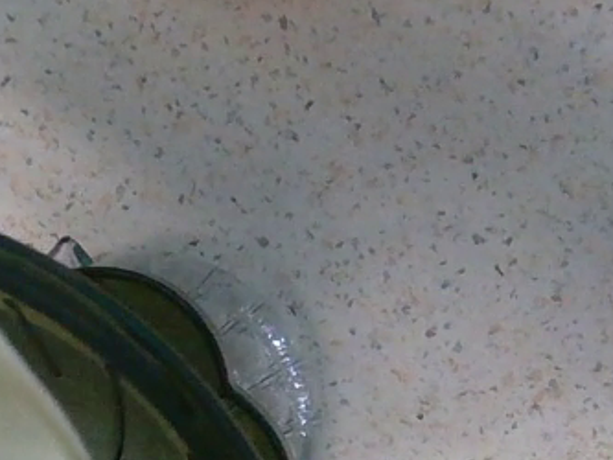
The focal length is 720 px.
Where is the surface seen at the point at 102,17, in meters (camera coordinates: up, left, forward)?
(0.073, 0.070, 0.245)

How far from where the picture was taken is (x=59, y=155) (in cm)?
24.1

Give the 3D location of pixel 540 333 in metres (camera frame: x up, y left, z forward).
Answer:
(-0.034, -0.076, 0.239)

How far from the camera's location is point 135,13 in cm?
24.5

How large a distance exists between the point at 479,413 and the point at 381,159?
3.52 inches

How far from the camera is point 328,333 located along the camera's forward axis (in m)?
0.238

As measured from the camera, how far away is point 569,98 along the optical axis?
24.4 cm

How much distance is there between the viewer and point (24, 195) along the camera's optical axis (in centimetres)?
24.0

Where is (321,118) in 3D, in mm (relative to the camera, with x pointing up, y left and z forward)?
(37, -5, 243)

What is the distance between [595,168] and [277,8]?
0.391 feet

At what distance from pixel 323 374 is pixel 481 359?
0.171 feet

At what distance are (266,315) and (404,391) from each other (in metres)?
0.052

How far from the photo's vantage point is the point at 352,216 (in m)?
0.241

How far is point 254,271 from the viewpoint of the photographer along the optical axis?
23.9 centimetres

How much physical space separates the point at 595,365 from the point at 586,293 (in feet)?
0.077

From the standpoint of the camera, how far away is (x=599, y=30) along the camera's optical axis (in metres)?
0.246

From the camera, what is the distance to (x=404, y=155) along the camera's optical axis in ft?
0.795

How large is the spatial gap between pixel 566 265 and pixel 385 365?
0.068 meters
